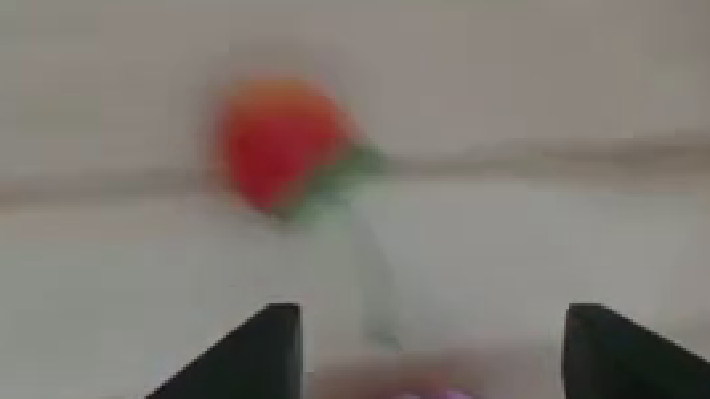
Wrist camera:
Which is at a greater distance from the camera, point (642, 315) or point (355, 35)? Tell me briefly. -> Point (642, 315).
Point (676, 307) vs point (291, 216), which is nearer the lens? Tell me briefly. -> Point (291, 216) is closer to the camera.
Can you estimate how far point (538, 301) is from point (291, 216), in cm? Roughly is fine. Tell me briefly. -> Straight line: 7 cm.
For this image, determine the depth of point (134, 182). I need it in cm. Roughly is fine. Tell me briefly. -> About 17 cm from the camera.
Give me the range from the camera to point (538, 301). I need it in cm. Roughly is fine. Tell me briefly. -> 21 cm or so.
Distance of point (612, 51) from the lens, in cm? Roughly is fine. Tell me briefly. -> 19 cm.
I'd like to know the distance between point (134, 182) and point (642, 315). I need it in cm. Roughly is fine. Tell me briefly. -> roughly 13 cm
